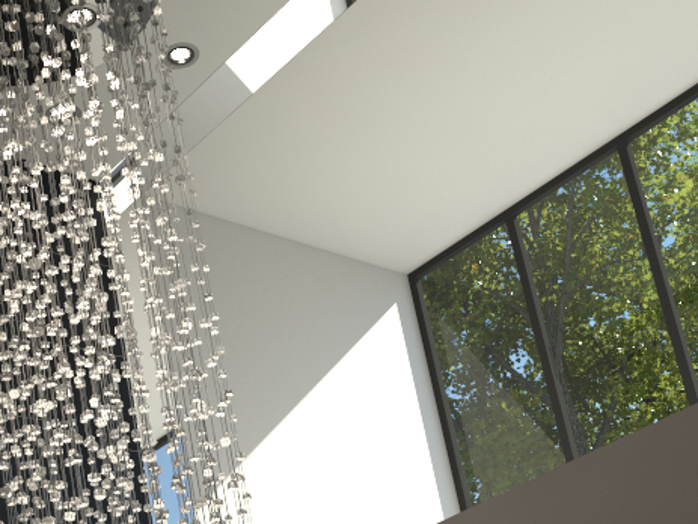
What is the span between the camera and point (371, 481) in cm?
808

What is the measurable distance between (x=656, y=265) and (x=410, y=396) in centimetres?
180

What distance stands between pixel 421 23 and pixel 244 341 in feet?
6.71

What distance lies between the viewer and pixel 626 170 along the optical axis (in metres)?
8.31

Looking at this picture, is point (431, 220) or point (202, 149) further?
point (431, 220)

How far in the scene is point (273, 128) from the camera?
758 centimetres

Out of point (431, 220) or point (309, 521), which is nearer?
point (309, 521)

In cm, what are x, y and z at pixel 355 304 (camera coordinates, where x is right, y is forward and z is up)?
(4, 882, -29)

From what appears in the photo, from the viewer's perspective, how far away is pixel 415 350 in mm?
9063

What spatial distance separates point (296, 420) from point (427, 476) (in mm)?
1146

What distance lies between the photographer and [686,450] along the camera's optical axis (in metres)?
4.94

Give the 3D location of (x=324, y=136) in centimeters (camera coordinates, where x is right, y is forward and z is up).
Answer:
(-15, 775, 68)

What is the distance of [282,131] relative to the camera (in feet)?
25.0

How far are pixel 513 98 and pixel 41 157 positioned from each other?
8.72 feet

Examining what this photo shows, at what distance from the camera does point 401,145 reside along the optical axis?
800cm

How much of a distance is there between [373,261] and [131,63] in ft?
10.5

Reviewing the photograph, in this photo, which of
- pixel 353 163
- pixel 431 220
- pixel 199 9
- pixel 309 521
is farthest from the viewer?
pixel 431 220

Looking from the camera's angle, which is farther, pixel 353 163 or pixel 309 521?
pixel 353 163

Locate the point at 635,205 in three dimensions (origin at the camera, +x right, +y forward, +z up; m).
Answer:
(1.69, 8.20, 0.30)

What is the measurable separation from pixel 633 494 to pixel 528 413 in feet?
11.0

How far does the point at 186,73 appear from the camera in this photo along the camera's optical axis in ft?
23.0

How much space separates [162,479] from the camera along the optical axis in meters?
6.87

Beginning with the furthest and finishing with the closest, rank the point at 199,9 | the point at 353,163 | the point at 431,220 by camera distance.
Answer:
the point at 431,220 → the point at 353,163 → the point at 199,9
